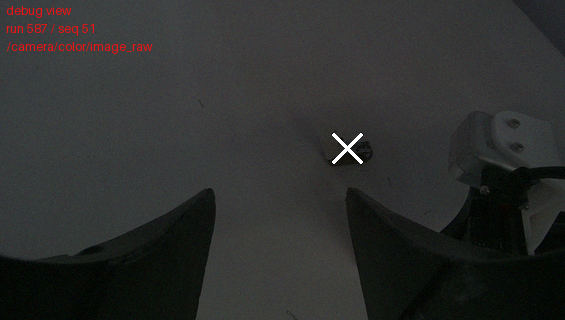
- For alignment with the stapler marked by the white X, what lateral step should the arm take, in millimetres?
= 78 to the right
